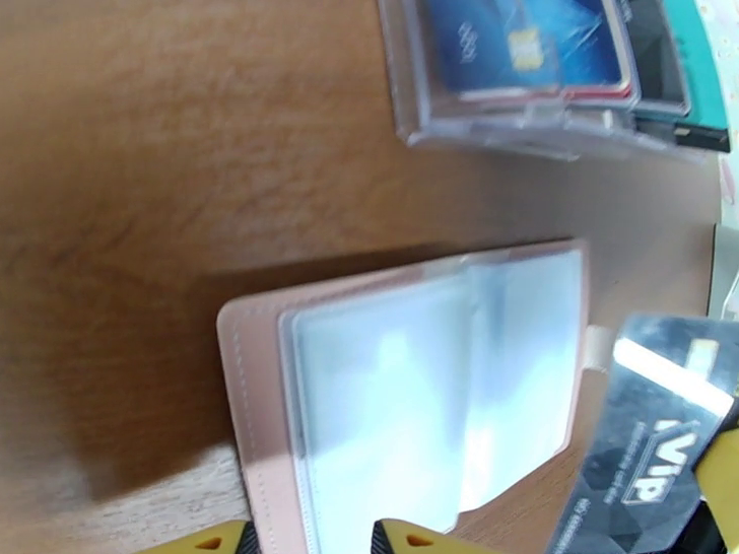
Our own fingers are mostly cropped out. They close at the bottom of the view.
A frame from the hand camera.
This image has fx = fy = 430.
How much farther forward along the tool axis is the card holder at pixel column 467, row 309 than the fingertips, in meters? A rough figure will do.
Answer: About 0.06 meters, forward only.
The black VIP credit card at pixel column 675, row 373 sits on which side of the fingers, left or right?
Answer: My answer: right.
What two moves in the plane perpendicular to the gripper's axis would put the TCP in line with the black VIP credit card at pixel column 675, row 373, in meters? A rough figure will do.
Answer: You'd move 0.10 meters right and 0.03 meters up.
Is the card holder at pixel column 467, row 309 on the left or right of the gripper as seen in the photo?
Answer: Pretty sure it's right.
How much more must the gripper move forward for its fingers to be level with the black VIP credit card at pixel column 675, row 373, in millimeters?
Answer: I'd say 13 millimeters.
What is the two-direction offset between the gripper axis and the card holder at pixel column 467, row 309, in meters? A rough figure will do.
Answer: Move the gripper 0.04 meters right and 0.03 meters up.
